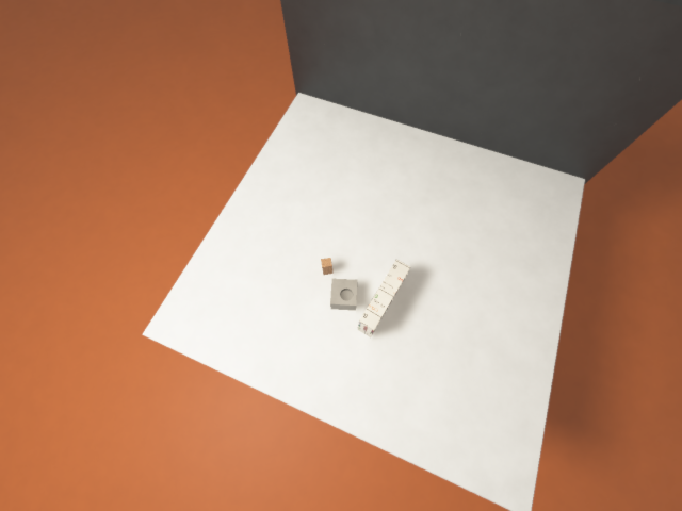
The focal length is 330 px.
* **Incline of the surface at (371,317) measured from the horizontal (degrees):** 0 deg
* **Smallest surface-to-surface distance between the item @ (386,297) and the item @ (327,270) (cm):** 12.2 centimetres
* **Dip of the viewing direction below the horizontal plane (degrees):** 67 deg
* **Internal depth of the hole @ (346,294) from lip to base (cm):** 1.4 centimetres
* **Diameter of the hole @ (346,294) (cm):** 3.0 centimetres
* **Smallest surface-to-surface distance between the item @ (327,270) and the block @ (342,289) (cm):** 2.8 centimetres
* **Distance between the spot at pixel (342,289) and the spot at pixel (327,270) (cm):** 6.7 centimetres
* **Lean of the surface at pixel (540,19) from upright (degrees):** 0 deg
